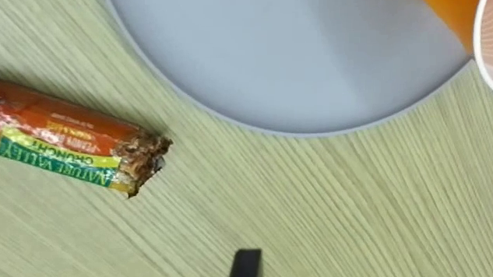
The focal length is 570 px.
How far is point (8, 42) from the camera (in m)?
0.33
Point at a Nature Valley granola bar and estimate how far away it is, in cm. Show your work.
Location: (54, 134)
Opposite edges: (43, 169), (66, 101)
Size in pixels = sqrt((66 - 43)^2 + (169 - 101)^2) = 72 px
Actual size: about 4.3 cm
Distance = focal length * actual size / size in pixels = 570 * 4.3 / 72 = 34.0 cm
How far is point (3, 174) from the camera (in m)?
0.37
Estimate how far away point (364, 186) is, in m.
0.44
